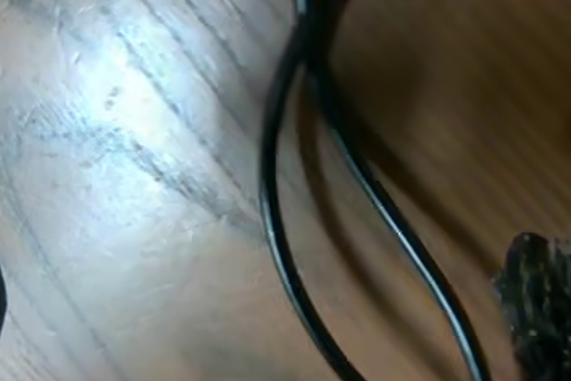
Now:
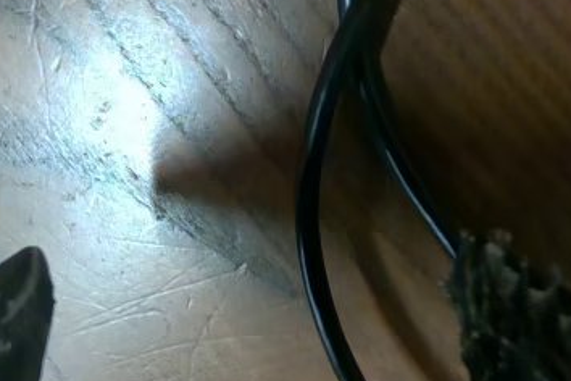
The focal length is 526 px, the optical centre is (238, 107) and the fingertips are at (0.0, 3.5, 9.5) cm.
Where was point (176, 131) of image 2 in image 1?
[171, 111]
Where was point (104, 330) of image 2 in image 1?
[113, 272]
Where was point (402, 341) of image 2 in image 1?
[349, 276]
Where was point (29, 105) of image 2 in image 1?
[54, 91]
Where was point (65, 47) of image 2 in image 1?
[83, 44]
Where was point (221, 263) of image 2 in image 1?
[206, 215]
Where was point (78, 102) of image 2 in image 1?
[93, 88]
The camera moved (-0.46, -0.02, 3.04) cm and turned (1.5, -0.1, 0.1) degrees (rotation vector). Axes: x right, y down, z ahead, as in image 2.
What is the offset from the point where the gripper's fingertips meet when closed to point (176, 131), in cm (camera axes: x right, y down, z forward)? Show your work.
In image 1: (171, 111)
Lens distortion: small
With the camera's turn undone = (171, 111) rotated by (-1.5, 0.1, -0.1) degrees = (172, 125)
Disparity in y = 125 - 131 = -6 px, too small to triangulate
Estimated depth ≈ 11.4 cm
Right of the camera = (x - centre x) × depth / focal length = (176 - 238) × 11.4 / 526 = -1.3 cm
Down from the camera = (y - centre y) × depth / focal length = (131 - 107) × 11.4 / 526 = 0.5 cm
Offset = (right, down, depth) - fingertips = (-1.3, 0.5, 11.4) - (0.0, 3.5, 9.5) = (-1.3, -3.0, 1.9) cm
Is that point where the fingertips would close? no
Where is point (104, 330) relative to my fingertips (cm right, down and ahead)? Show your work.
In image 1: (113, 272)
Lens distortion: small
With the camera's turn undone = (113, 272) rotated by (-1.5, 0.1, -0.1) degrees = (113, 287)
Disparity in y = 287 - 330 = -43 px
Pixels from centre = 287 - 107 = 180 px
Depth = (focal length × move down - pixels from centre × move ahead) / disparity = (526 × (-0.02) - 180 × 3.04) / (-43) = (-10.52 - 547.2) / (-43) = -557.72 / (-43) = 13.0 cm
Right of the camera = (x - centre x) × depth / focal length = (104 - 238) × 13.0 / 526 = -3.3 cm
Down from the camera = (y - centre y) × depth / focal length = (330 - 107) × 13.0 / 526 = 5.5 cm
Offset = (right, down, depth) - fingertips = (-3.3, 5.5, 13.0) - (0.0, 3.5, 9.5) = (-3.3, 2.0, 3.5) cm
Is that point where the fingertips would close? no
